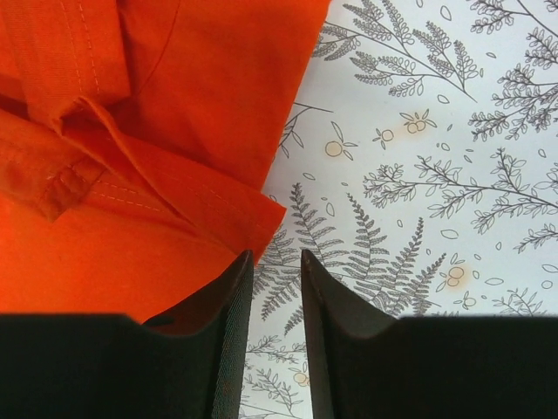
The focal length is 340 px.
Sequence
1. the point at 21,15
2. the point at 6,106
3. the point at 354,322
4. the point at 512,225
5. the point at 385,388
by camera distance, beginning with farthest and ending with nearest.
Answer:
the point at 512,225
the point at 6,106
the point at 21,15
the point at 354,322
the point at 385,388

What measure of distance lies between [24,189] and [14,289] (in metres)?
0.098

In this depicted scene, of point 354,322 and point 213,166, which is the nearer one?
point 354,322

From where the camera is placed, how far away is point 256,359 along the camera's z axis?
0.757ft

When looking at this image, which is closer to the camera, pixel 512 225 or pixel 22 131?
pixel 22 131

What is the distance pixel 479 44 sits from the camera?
15.5cm

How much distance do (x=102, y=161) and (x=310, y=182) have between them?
0.326ft

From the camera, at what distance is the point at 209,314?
0.261 feet

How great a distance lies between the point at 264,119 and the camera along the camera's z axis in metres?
0.165

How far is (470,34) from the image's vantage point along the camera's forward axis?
154 mm

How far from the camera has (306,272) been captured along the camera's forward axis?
0.401 feet

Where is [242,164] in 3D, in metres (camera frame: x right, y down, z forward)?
(-0.018, -0.025, 0.173)

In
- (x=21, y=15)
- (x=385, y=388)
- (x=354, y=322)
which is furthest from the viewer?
(x=21, y=15)

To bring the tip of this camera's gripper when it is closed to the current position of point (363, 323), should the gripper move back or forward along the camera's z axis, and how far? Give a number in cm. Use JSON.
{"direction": "back", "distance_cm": 7.7}

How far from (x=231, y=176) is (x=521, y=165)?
151mm

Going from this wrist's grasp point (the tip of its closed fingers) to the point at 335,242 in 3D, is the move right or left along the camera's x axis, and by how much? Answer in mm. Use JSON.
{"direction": "right", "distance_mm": 33}

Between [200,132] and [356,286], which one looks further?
[356,286]

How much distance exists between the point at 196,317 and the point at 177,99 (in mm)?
117

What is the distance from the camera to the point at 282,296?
0.692 ft

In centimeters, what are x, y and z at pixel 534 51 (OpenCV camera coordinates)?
(11.8, -7.5, 15.6)

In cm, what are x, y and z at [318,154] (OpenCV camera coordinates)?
(2.0, -3.0, 17.7)

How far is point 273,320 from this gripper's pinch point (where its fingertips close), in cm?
8.5

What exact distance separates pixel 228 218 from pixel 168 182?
31 mm

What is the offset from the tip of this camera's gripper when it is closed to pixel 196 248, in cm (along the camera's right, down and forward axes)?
(-4.3, 0.0, 3.4)

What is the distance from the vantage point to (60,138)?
14.1cm

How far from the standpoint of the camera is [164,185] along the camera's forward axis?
5.84 inches
